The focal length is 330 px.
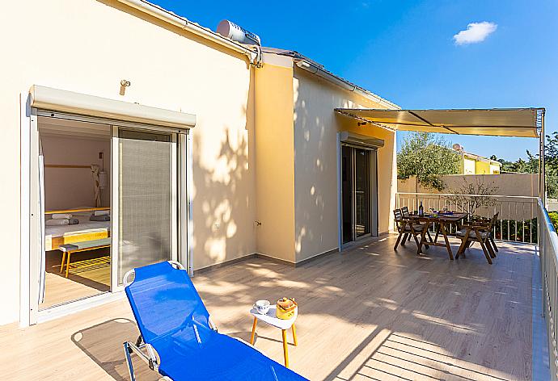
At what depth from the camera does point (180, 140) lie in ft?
19.0

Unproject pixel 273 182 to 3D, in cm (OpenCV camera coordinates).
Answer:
(-11, -18, 701)

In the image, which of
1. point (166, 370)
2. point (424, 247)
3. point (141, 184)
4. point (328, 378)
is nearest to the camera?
point (166, 370)

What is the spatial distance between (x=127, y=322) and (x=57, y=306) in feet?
3.42

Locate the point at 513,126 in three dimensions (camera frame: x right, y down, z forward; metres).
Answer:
(4.92, -1.35, 6.98)

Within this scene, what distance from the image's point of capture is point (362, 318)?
4.21m

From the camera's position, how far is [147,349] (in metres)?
2.70

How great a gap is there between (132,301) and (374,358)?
236 cm

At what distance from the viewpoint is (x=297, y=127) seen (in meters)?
6.74

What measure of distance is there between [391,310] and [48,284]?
5468 millimetres

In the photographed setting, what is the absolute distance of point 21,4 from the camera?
4070mm

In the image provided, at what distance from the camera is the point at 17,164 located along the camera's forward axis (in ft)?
13.4

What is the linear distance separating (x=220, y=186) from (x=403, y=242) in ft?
16.4

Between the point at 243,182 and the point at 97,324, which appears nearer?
the point at 97,324

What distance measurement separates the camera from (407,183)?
1578 cm

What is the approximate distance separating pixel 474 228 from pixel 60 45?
779cm

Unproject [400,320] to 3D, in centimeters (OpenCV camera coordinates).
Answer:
(151, 162, 413)

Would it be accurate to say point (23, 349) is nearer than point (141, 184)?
Yes

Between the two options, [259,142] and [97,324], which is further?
[259,142]

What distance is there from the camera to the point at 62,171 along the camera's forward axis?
9.58m

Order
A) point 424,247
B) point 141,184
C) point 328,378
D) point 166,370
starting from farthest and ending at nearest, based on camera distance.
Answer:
point 424,247 > point 141,184 > point 328,378 > point 166,370

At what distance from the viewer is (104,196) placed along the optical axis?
1010 cm

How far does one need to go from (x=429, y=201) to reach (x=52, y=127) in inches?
481
